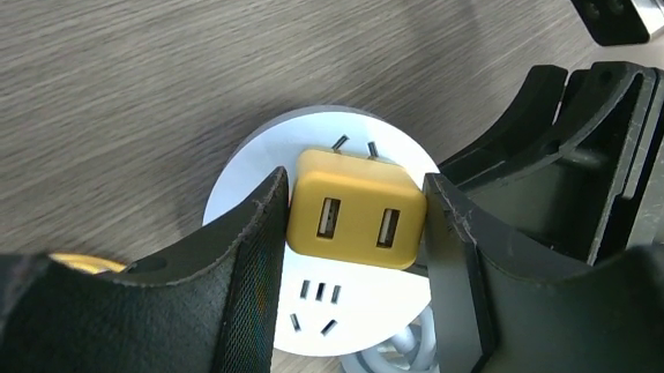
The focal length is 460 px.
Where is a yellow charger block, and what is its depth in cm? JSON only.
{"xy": [358, 208], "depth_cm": 13.3}
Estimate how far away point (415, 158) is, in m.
0.182
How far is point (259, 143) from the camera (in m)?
0.175
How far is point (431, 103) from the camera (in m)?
0.268
